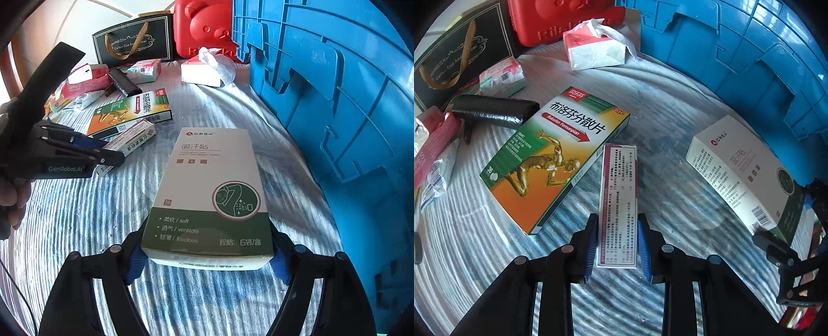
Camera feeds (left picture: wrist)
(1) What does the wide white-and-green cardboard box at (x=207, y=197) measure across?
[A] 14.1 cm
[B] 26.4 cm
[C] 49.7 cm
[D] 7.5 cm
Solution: [D]
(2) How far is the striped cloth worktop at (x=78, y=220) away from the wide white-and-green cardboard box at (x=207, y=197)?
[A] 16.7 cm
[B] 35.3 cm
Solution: [A]
